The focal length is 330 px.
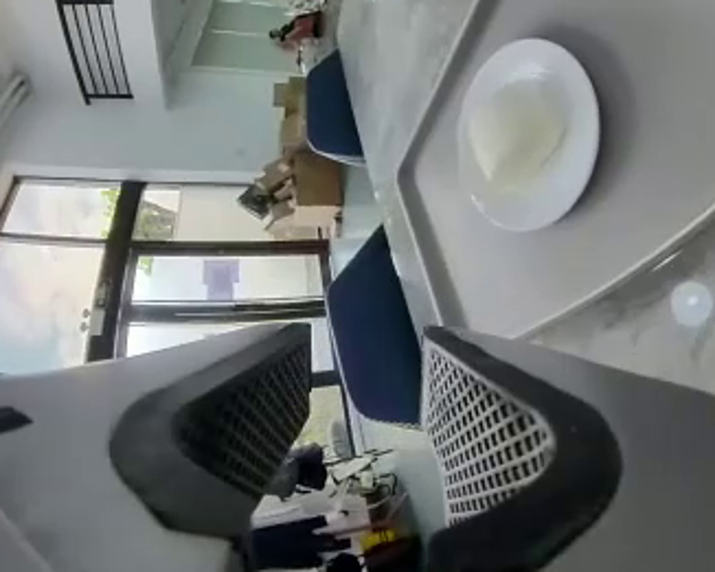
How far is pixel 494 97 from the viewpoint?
0.249 m

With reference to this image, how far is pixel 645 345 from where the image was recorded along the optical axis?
0.188 meters

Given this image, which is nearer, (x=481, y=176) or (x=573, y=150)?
(x=573, y=150)

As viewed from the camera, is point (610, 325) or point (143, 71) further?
point (143, 71)

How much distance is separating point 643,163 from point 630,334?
0.113 meters

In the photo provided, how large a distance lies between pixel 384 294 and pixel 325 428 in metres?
3.226

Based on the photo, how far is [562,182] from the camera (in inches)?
8.42

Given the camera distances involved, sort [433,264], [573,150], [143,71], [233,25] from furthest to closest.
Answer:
[233,25]
[143,71]
[433,264]
[573,150]

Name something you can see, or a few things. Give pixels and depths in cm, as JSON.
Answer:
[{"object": "plate", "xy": [531, 132], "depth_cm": 23.0}]

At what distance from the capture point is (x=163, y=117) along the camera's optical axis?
3775mm

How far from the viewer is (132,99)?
3.691 meters

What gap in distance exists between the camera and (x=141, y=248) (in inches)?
139.56

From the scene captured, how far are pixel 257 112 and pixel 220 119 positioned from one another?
55.1cm

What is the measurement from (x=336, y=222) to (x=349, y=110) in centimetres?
305.0

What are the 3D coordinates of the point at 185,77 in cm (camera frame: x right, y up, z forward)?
(-268.4, 295.3, 398.9)

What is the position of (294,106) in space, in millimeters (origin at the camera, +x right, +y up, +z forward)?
(-745, 2025, 3395)

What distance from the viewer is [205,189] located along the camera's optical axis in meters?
3.959

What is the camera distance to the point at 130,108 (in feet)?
11.981
